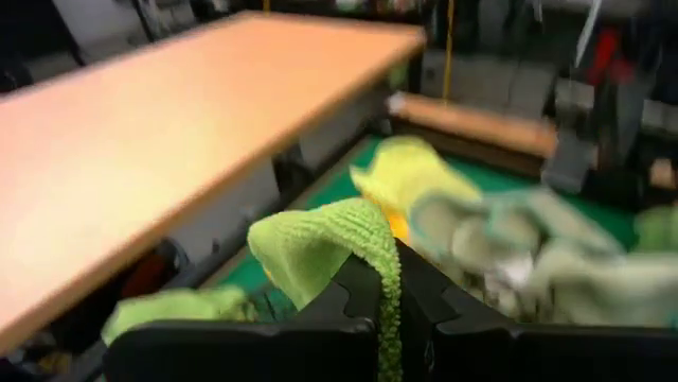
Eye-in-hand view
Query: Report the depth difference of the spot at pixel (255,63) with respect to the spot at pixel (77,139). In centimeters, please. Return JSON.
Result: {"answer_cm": 27.4}
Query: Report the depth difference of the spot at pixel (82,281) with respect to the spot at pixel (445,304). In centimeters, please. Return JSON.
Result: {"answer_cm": 32.9}
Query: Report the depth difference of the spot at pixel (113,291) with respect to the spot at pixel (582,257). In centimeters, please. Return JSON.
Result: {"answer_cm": 54.4}
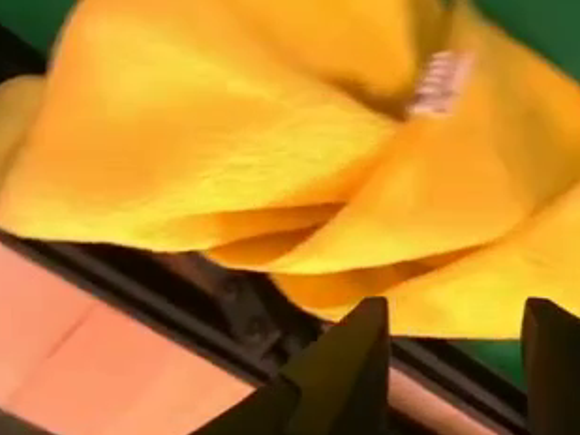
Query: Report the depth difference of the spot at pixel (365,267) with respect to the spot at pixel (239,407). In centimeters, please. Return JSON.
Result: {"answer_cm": 13.8}
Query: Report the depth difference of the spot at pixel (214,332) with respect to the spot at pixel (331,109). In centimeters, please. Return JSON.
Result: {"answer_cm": 10.3}
